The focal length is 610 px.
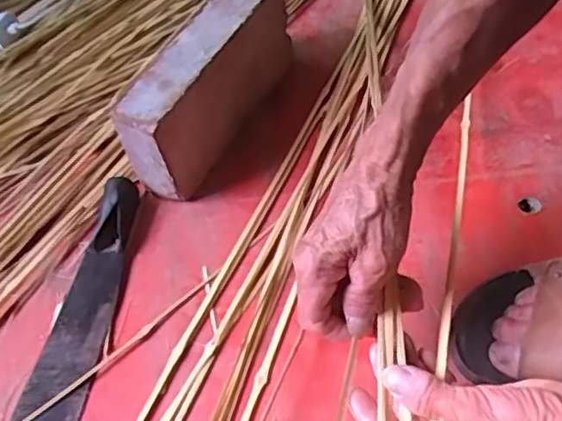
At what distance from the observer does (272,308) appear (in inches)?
20.23

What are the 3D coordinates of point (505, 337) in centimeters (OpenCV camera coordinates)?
(17.1, 9.6, 45.8)

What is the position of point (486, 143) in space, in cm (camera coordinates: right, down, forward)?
(20.4, -6.7, 60.0)

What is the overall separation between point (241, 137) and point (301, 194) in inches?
4.07

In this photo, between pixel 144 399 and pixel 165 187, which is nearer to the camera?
pixel 144 399

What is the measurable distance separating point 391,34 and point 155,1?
0.955ft

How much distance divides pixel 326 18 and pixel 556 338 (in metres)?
0.460

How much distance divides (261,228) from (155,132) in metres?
0.131

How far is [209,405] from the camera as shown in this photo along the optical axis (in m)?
0.474

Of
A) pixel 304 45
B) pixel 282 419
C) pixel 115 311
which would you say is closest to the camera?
pixel 282 419

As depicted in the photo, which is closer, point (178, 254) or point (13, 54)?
point (178, 254)

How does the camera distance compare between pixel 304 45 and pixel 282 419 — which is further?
pixel 304 45

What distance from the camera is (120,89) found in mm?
673

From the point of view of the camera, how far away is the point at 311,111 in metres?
0.644

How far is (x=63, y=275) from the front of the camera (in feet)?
1.836

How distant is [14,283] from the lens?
1.830 feet

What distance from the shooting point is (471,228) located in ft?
1.786

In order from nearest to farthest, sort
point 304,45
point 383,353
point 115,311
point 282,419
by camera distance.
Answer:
point 383,353 → point 282,419 → point 115,311 → point 304,45

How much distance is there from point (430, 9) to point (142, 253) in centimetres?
32.8

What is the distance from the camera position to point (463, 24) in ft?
1.248

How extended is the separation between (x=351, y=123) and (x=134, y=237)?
0.244m

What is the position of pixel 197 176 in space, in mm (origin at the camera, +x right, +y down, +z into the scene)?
(-80, -32, 585)

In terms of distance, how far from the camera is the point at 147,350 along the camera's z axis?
50.6 centimetres
